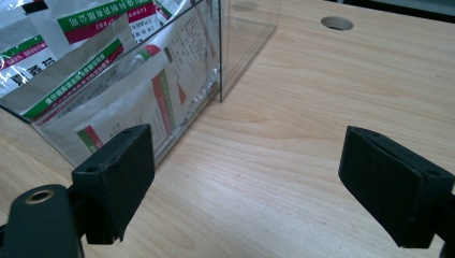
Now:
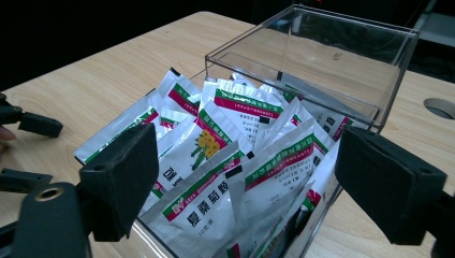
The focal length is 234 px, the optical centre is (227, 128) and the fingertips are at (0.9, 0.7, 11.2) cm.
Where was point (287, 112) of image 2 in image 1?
out of view
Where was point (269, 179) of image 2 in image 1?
[103, 33]
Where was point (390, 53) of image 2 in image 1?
out of view
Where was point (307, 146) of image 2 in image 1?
[142, 4]
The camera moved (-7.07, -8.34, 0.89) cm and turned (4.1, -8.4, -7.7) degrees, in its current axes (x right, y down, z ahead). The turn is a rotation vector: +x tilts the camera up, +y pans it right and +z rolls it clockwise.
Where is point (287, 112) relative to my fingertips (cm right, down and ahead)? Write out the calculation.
Same point in image 1: out of view, so can't triangulate
Depth ≈ 17.3 cm
Right of the camera = (x - centre x) × depth / focal length = (287 - 227) × 17.3 / 234 = 4.4 cm
Down from the camera = (y - centre y) × depth / focal length = (112 - 128) × 17.3 / 234 = -1.2 cm
From the fingertips = (right, down, depth) - fingertips = (4.4, -1.2, 17.3) - (0.9, 0.7, 11.2) = (3.5, -1.9, 6.1) cm
Would closing now pinch that exact spot? no
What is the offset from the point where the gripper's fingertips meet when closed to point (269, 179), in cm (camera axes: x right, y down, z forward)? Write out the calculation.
Same point in image 1: (103, 33)
Lens distortion: small
With the camera's turn undone = (103, 33) rotated by (-4.1, 8.4, 7.7) degrees = (158, 45)
Shift in y = 45 - 179 = -134 px
Pixels from centre = 45 - 128 = -83 px
Depth = (focal length × move down - pixels from centre × move ahead) / shift = (234 × (-8.34) - (-83) × 0.89) / (-134) = (-1951.56 - (-73.87)) / (-134) = -1877.69 / (-134) = 14.0 cm
Right of the camera = (x - centre x) × depth / focal length = (269 - 227) × 14.0 / 234 = 2.5 cm
Down from the camera = (y - centre y) × depth / focal length = (179 - 128) × 14.0 / 234 = 3.1 cm
From the fingertips = (right, down, depth) - fingertips = (2.5, 3.1, 14.0) - (0.9, 0.7, 11.2) = (1.6, 2.4, 2.8) cm
Would closing now pinch that exact spot? no
